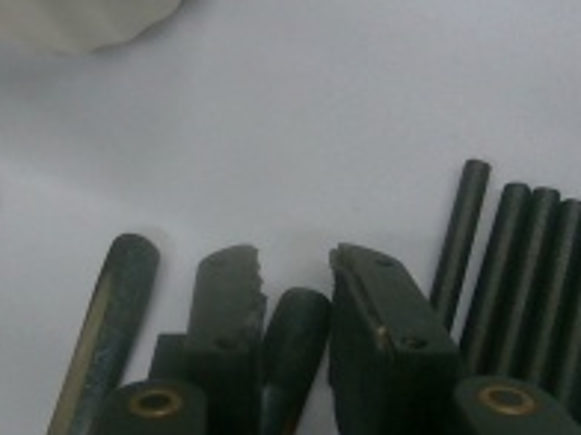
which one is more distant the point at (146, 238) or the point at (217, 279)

The point at (146, 238) is further away.

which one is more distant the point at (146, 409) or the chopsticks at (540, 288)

The chopsticks at (540, 288) is further away.

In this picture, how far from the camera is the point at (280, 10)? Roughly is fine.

The point at (280, 10) sits about 124 mm away.

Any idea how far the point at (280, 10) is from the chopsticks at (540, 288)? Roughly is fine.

I'd say 68 mm.

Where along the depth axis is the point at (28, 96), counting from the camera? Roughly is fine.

Close to 124 mm.

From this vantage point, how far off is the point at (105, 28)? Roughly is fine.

114 mm or so.

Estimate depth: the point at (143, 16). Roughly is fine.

Roughly 116 mm from the viewpoint.

